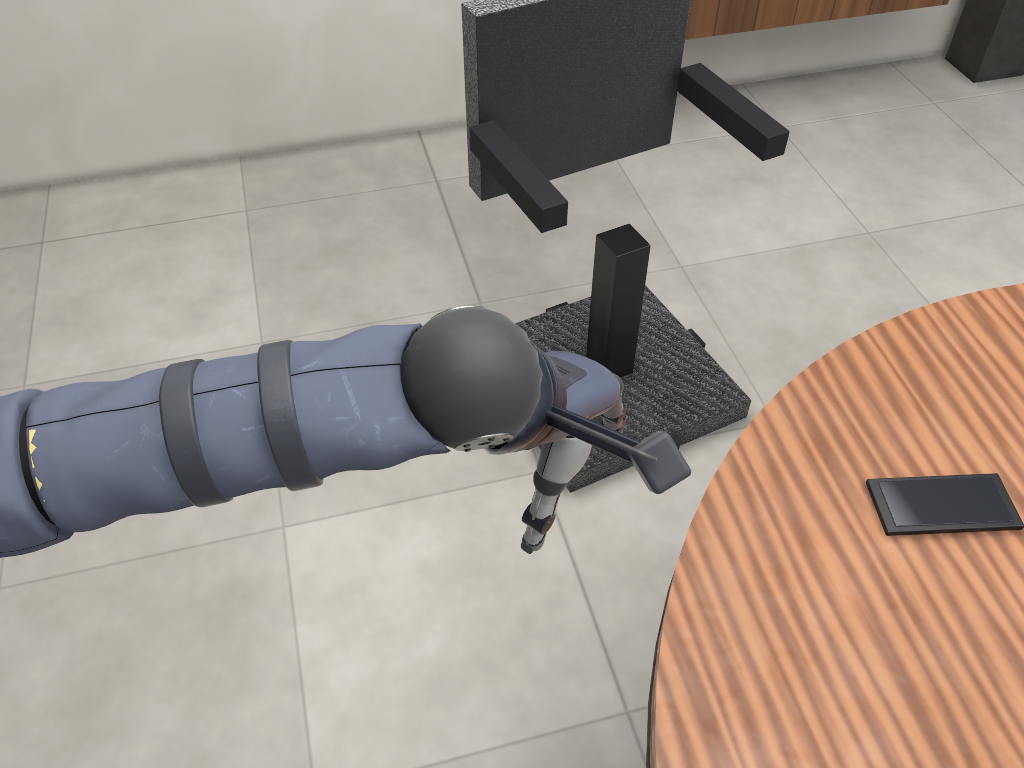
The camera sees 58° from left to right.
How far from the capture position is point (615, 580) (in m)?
1.794

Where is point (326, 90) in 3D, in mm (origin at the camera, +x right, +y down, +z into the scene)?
(-547, -865, 2700)

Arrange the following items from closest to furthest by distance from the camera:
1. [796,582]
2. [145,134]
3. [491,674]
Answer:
[796,582] → [491,674] → [145,134]

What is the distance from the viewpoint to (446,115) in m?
2.864

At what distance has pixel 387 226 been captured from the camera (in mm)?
2549

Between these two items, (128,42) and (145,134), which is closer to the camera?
(128,42)

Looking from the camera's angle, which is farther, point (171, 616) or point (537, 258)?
point (537, 258)

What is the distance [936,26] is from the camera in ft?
10.194

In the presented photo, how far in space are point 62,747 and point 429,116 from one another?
200.4cm

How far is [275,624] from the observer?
1.731 m

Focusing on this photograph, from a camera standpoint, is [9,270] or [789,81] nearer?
[9,270]

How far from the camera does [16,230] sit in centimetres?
254.0

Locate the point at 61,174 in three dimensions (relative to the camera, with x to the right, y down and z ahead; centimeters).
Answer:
(-131.4, -61.1, 267.4)

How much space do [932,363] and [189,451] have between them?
0.999m

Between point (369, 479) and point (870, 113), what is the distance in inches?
80.93

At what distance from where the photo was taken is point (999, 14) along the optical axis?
2899 mm

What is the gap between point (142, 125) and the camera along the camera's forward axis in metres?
2.631

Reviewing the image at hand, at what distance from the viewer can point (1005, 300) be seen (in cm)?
123.4

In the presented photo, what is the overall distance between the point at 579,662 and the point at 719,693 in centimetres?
84.7

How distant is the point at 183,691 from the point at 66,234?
4.779 ft

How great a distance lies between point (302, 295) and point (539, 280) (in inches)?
24.15

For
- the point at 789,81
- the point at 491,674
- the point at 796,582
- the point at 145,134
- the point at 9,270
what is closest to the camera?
the point at 796,582

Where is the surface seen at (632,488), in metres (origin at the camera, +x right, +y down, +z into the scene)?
(0.256, 0.222, 1.943)
